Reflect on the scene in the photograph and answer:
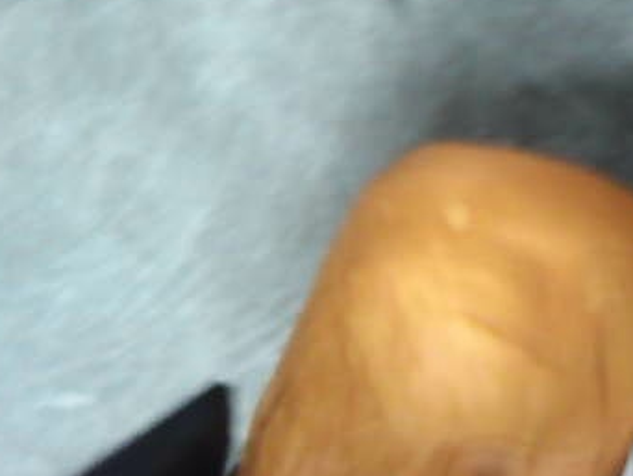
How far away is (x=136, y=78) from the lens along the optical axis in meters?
0.14

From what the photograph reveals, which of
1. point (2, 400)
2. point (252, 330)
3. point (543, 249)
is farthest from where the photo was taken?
point (2, 400)

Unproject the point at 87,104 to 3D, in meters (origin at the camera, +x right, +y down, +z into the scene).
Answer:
(-0.037, -0.022, 0.142)

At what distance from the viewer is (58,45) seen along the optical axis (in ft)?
0.46

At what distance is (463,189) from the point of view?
3.67 inches

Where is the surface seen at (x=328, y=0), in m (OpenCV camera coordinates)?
(0.002, -0.036, 0.125)

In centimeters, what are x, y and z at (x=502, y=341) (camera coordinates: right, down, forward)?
(2.0, 1.1, 8.8)

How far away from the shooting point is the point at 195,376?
0.15 meters

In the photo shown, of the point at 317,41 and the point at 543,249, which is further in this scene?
the point at 317,41

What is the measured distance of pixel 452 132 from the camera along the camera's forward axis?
0.13 meters

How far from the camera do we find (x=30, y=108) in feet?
0.48

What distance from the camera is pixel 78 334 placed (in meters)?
0.16

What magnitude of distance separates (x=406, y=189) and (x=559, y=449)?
0.110 feet

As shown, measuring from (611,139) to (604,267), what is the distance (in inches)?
1.57

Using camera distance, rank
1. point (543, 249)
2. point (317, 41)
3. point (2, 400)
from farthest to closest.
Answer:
point (2, 400) > point (317, 41) > point (543, 249)

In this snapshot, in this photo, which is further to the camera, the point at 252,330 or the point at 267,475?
the point at 252,330

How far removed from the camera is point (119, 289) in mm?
153

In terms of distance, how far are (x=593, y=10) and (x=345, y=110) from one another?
0.132ft

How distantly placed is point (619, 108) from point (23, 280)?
0.352 feet

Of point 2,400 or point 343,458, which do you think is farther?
point 2,400

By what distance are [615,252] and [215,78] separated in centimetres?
7.2

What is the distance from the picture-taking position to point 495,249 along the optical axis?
8.9cm
